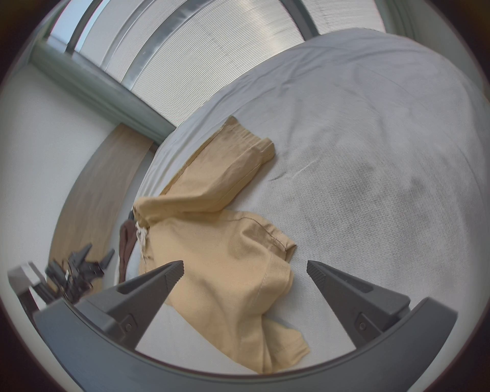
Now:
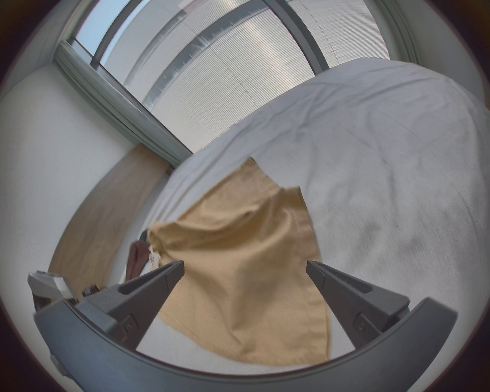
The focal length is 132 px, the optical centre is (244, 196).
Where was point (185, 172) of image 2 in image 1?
[169, 146]
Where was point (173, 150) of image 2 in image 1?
[156, 126]
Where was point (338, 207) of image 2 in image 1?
[324, 151]
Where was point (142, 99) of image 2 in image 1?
[120, 79]
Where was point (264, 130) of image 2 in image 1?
[247, 92]
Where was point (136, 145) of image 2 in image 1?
[117, 126]
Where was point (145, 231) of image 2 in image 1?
[132, 209]
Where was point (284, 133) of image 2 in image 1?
[267, 91]
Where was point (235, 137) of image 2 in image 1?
[219, 103]
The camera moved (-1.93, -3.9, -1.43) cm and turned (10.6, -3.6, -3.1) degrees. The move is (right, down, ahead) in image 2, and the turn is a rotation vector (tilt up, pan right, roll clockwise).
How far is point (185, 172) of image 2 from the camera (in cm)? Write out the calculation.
Same point in image 1: (169, 146)
Lens distortion: too large to triangulate
Depth ≈ 87.0 cm
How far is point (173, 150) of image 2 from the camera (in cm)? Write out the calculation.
Same point in image 1: (156, 126)
Lens distortion: too large to triangulate
Depth ≈ 114.2 cm
